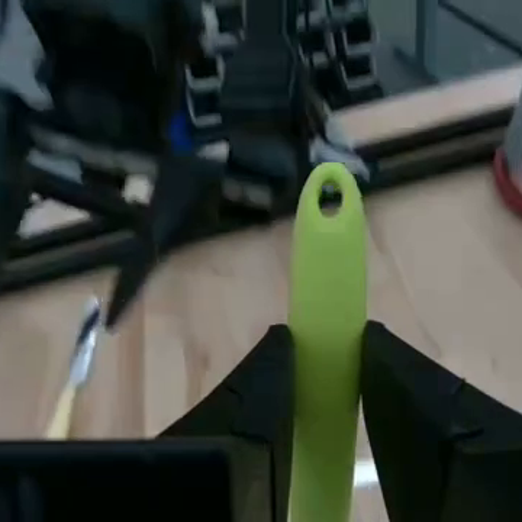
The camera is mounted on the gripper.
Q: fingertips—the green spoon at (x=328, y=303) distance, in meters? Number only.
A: 0.015
